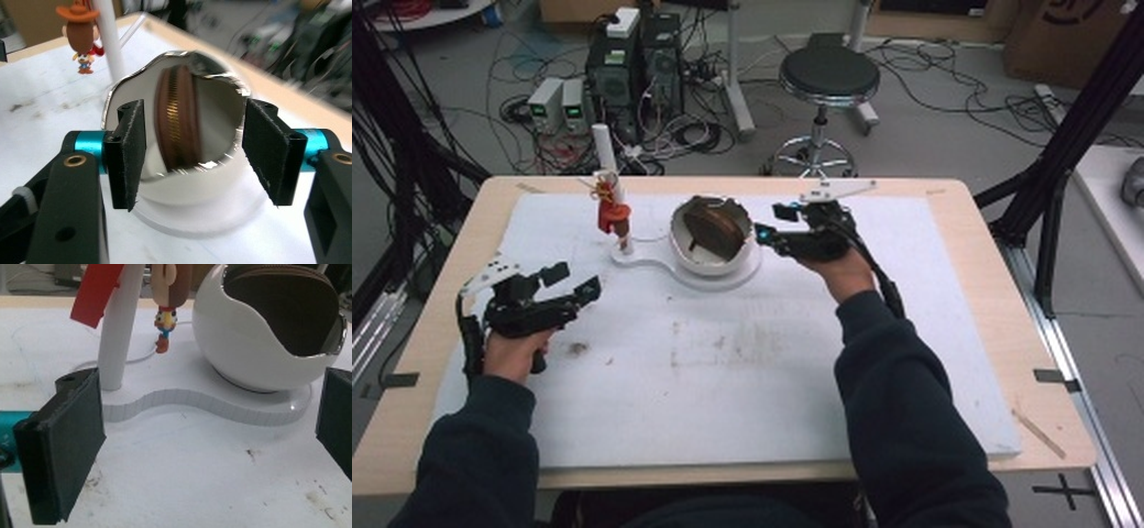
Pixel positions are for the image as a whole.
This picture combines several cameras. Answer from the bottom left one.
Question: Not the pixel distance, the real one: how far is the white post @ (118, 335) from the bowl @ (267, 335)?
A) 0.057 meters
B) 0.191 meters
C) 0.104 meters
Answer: C) 0.104 meters

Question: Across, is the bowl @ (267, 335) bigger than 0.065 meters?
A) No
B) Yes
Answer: B) Yes

